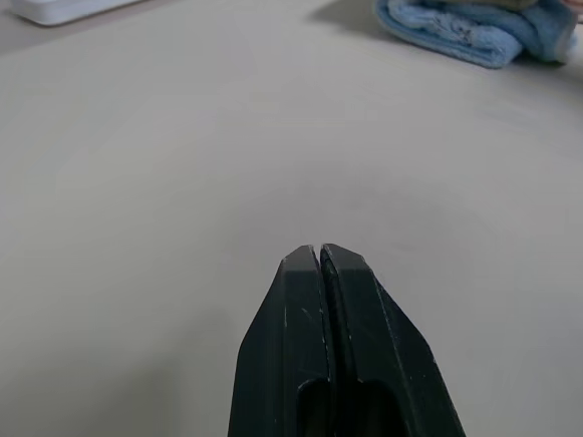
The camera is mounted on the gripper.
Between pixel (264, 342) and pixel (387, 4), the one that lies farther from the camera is pixel (387, 4).
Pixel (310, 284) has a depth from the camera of 2.9 inches.
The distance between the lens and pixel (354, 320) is 2.6 inches.
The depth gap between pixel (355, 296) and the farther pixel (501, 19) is 10.6 inches.
